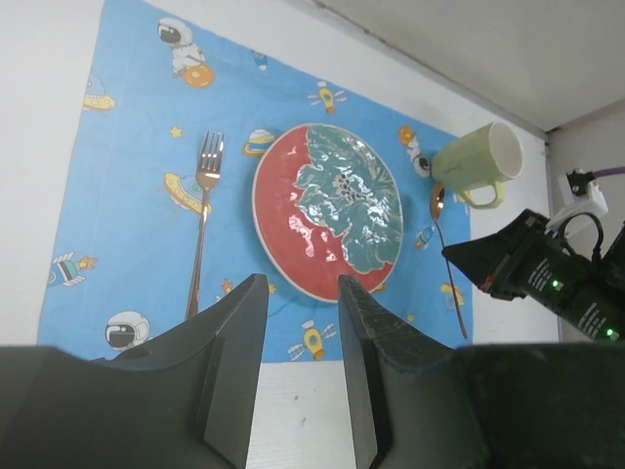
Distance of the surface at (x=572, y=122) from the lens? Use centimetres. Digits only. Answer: 82.4
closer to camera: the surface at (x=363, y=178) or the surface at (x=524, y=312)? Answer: surface at (x=363, y=178)
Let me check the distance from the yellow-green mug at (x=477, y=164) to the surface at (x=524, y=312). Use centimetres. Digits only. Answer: 32.0
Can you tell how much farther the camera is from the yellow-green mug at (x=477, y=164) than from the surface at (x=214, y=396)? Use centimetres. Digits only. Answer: 44.2
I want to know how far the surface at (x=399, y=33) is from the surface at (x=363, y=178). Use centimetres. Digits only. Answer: 26.5
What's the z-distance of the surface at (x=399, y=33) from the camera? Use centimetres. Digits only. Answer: 59.0
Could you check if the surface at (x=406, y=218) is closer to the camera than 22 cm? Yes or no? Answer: no
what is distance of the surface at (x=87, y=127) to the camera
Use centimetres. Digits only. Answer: 34.9
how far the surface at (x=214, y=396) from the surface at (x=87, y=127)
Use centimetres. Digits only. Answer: 35.9
